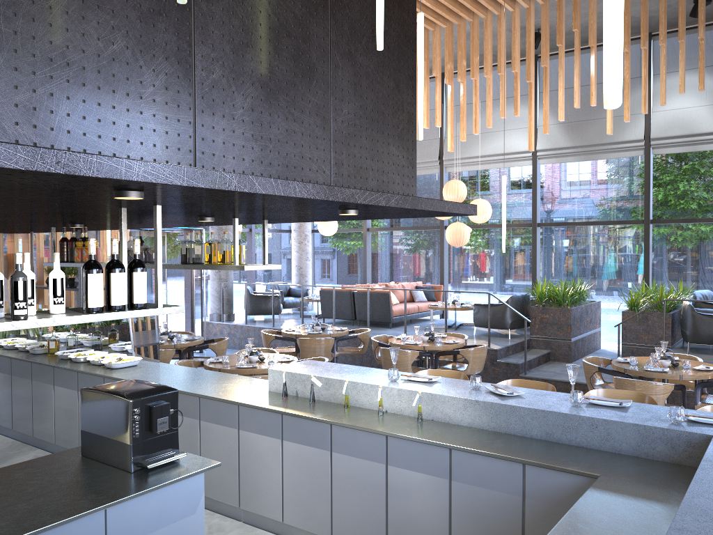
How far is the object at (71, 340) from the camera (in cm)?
691.7
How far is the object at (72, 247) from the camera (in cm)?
629.6
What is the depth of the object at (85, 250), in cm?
625.2
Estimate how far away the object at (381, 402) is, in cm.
422.9
